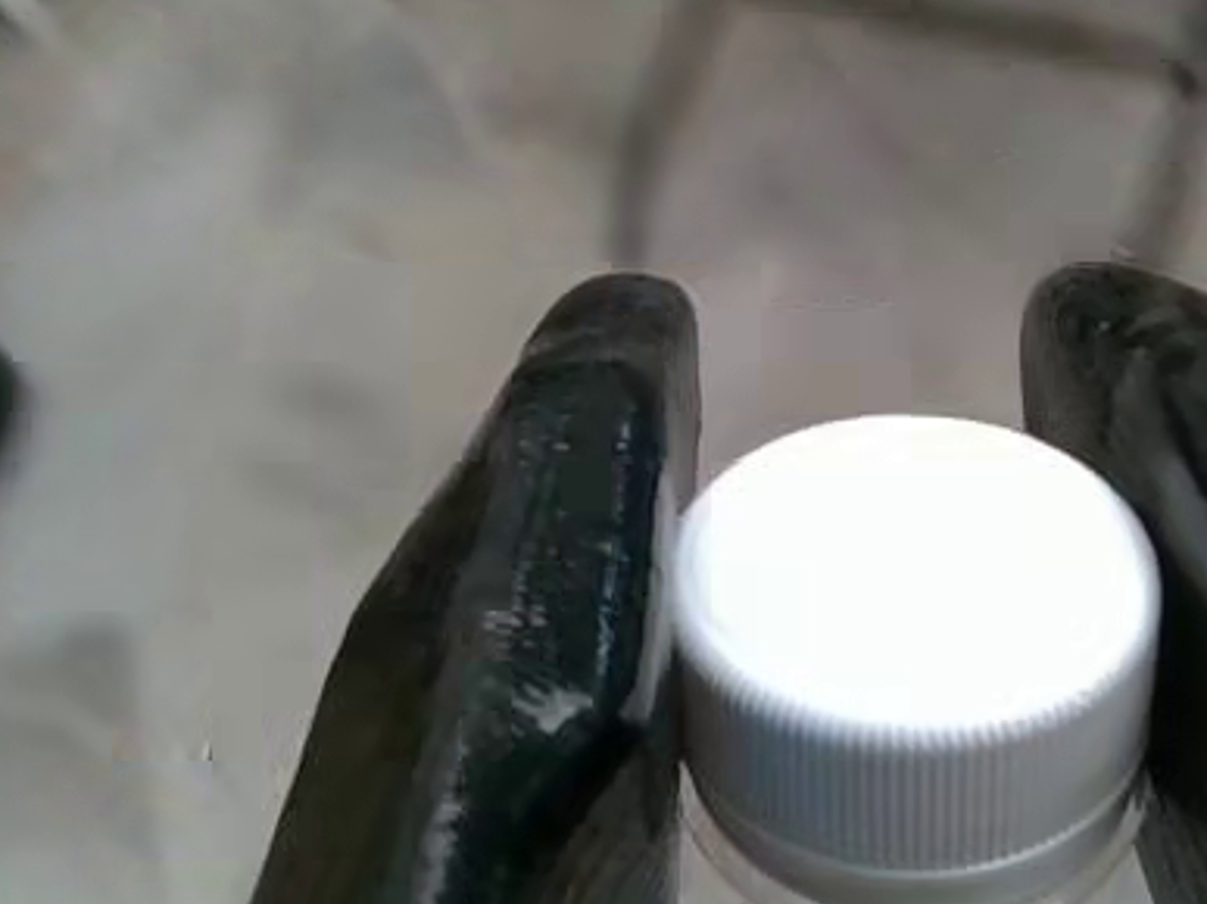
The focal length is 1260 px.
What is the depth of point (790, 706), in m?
0.063
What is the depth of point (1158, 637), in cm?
6.6
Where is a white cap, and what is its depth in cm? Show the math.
Location: (921, 596)
Edges: (684, 671), (1152, 671)
Apparent span = 1152 − 684 = 468 px
Actual span ≈ 2.4 cm
Distance from the camera = focal length × actual span ÷ apparent span = 1260 × 2.4 ÷ 468 = 6.5 cm
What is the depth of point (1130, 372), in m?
0.073
